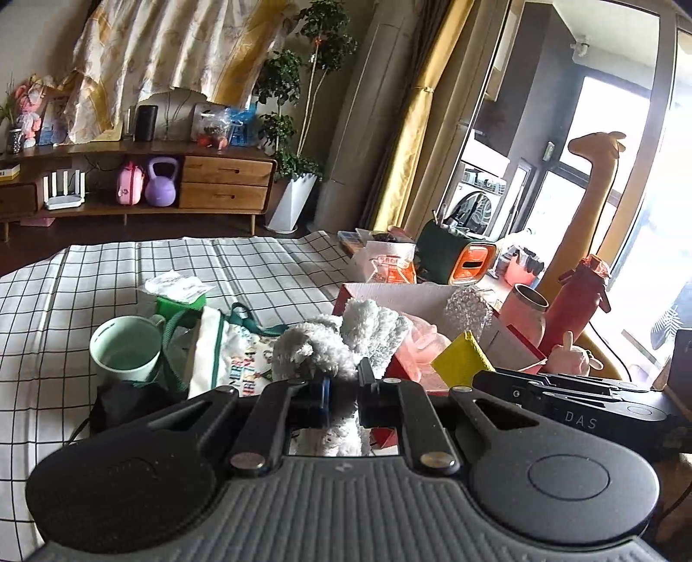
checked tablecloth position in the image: x=86, y=276
